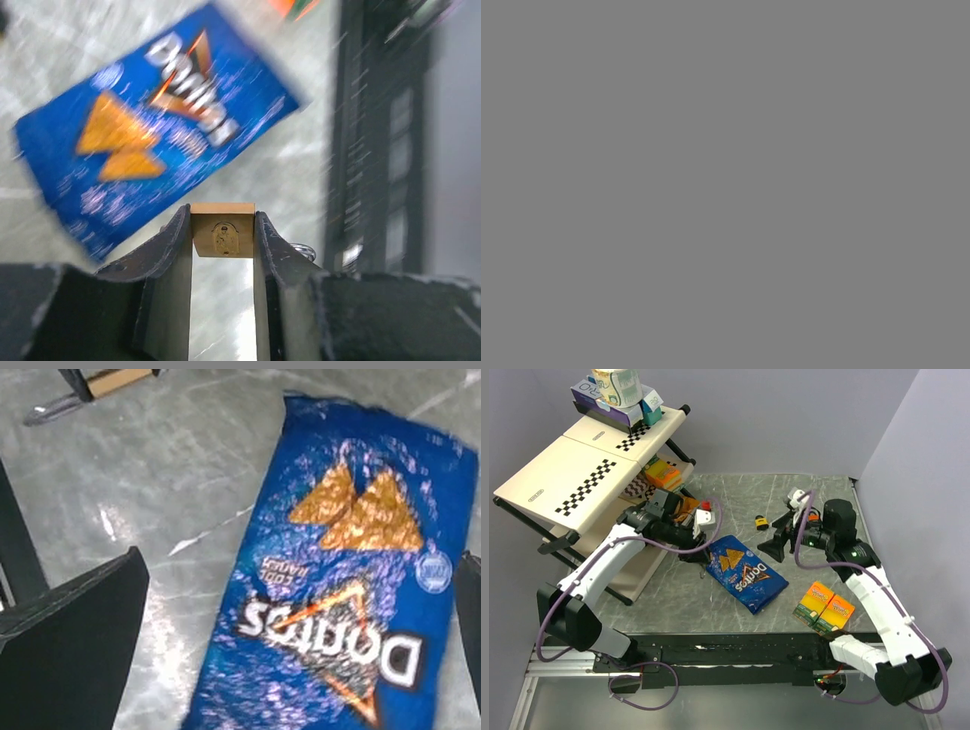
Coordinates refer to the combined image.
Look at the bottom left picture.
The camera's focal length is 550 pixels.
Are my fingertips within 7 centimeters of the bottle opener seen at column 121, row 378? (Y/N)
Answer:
N
